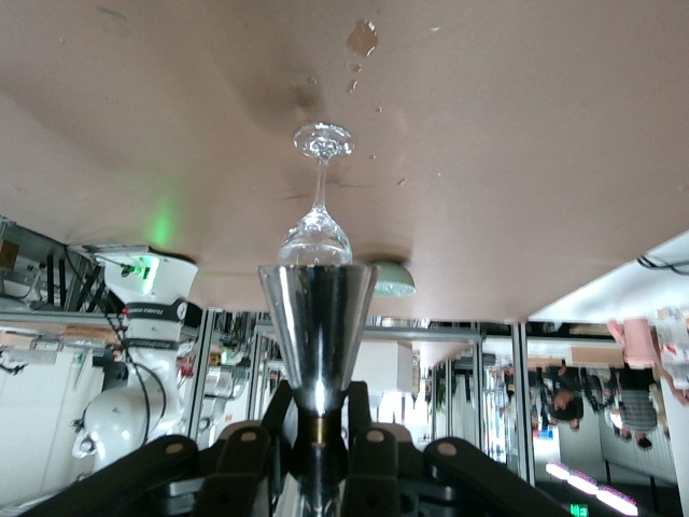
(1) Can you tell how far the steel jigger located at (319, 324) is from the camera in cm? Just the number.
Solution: 13.5
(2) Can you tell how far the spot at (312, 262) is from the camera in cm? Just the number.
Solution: 41.1
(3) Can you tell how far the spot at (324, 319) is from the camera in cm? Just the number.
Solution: 13.5
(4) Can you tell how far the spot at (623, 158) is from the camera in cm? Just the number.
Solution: 47.0
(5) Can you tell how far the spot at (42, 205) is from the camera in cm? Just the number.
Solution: 69.5
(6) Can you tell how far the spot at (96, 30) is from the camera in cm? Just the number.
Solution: 33.4
